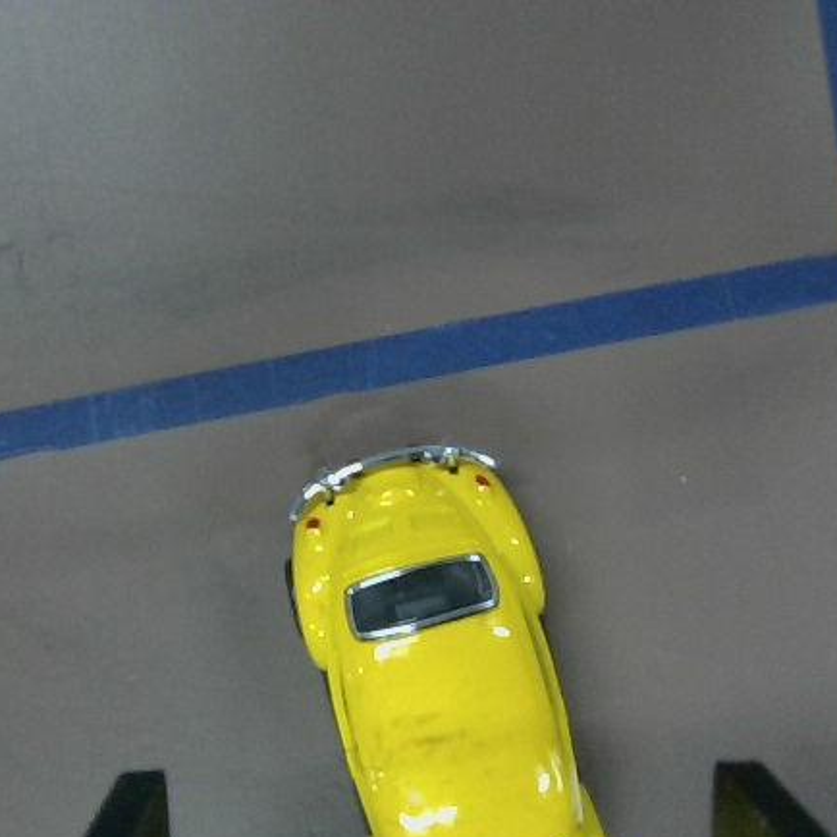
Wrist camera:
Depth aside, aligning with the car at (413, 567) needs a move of 4 mm left and 40 mm up.
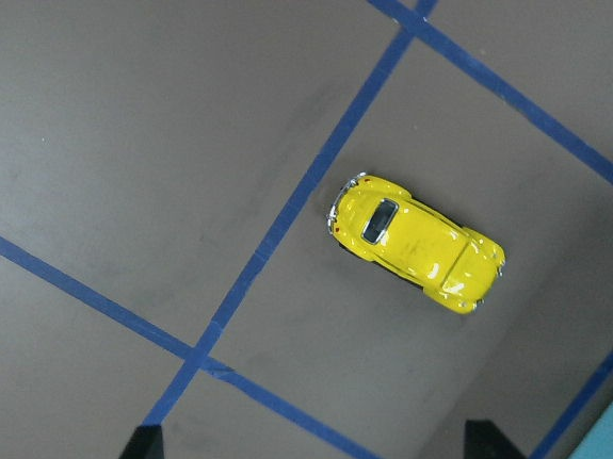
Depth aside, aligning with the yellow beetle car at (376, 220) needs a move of 46 mm right and 67 mm up.
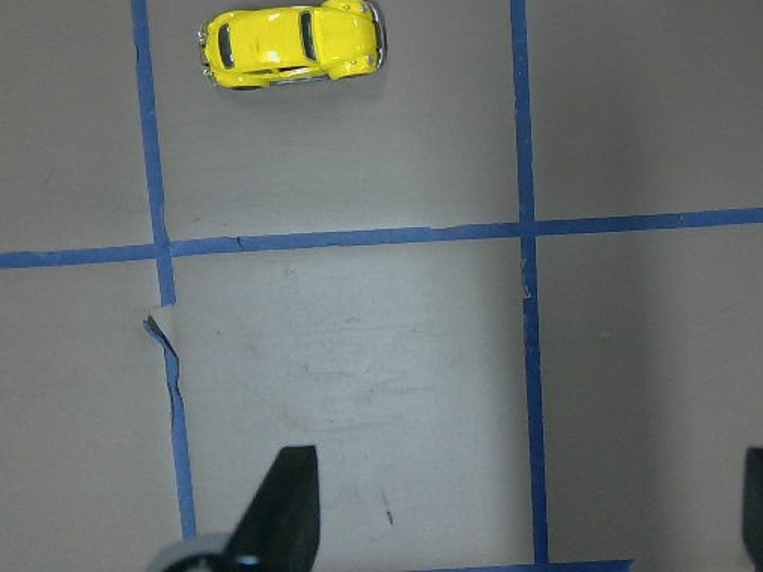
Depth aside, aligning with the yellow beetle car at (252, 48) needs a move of 145 mm left and 128 mm up.
